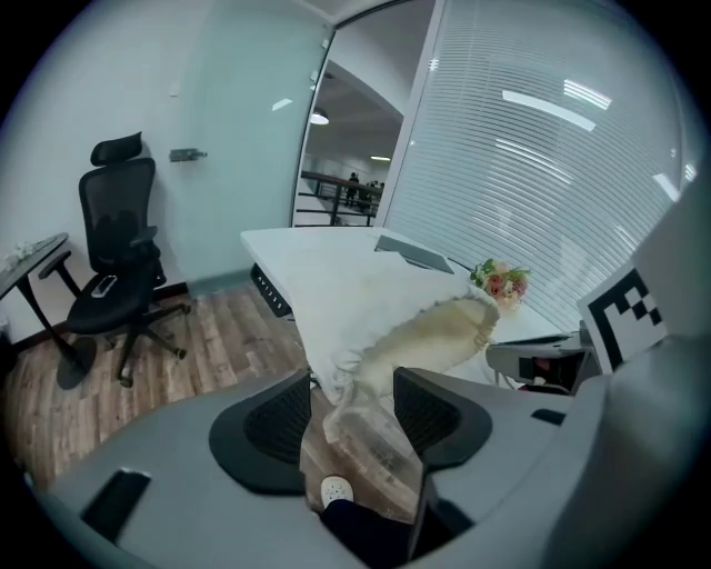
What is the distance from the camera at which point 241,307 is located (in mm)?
1103

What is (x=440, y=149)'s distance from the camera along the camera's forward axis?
1.626ft

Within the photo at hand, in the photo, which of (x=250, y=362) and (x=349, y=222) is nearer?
(x=250, y=362)

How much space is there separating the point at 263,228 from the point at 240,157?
1.885 feet

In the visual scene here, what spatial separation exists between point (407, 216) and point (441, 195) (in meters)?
0.168

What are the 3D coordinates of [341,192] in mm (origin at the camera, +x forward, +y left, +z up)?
(1938, 153, 1178)

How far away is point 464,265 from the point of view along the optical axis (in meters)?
0.564

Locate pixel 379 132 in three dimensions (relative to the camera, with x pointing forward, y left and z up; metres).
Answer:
(2.457, -0.478, 2.876)

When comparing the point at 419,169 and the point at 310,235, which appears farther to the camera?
the point at 419,169

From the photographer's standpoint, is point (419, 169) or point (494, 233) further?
point (419, 169)

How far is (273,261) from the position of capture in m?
0.259

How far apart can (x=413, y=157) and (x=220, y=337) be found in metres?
1.402

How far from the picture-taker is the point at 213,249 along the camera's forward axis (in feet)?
3.389

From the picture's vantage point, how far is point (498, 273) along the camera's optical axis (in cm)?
31.9

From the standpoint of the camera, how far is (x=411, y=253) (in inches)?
17.32

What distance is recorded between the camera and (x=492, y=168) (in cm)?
40.3

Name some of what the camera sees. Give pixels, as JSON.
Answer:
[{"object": "black office chair", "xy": [116, 255]}]

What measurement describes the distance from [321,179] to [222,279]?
4.644 ft
